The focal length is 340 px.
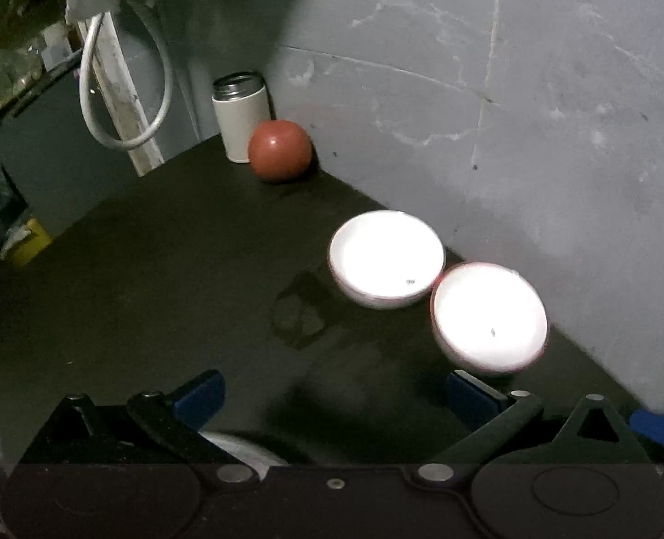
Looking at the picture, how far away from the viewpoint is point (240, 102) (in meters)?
0.349

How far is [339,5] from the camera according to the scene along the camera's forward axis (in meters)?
0.222

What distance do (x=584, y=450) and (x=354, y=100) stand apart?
12.10 inches

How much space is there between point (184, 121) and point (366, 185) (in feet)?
1.650

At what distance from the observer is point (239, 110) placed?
0.356 metres

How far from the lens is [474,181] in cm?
24.1

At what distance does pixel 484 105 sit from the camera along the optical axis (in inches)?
7.71

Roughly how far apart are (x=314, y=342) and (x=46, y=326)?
29.5 cm

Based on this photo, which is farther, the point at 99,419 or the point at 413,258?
the point at 413,258

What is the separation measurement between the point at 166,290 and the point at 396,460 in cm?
24.1

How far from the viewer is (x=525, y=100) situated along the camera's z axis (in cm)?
17.0

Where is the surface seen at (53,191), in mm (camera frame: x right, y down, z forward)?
(-825, -248, 743)

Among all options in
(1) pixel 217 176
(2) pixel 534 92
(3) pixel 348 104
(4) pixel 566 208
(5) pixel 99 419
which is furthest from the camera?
(1) pixel 217 176

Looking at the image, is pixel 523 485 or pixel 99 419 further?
pixel 99 419

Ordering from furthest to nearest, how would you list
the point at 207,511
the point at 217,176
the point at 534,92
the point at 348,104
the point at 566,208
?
the point at 217,176 > the point at 348,104 > the point at 566,208 > the point at 534,92 > the point at 207,511

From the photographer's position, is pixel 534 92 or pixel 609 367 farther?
pixel 609 367

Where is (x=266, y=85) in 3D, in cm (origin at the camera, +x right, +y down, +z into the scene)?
(-8.0, -22.7, 37.1)

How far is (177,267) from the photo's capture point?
1.000 ft

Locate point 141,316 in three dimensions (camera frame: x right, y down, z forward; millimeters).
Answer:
(-172, 40, 271)

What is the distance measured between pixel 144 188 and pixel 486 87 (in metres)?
0.407

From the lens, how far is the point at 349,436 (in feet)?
0.665

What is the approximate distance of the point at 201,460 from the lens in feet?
0.201

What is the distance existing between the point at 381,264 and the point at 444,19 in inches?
7.65
